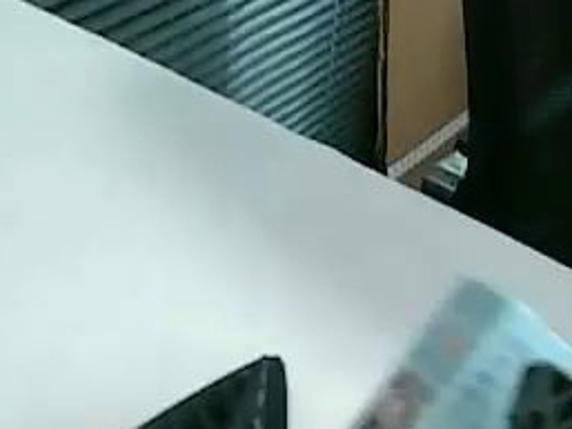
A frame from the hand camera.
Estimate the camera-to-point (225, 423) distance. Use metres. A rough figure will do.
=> 0.12m
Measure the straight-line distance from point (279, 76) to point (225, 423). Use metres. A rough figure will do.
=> 1.14m
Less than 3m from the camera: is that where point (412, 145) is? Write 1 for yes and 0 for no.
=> 1
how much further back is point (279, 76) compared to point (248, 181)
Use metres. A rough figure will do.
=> 0.68m
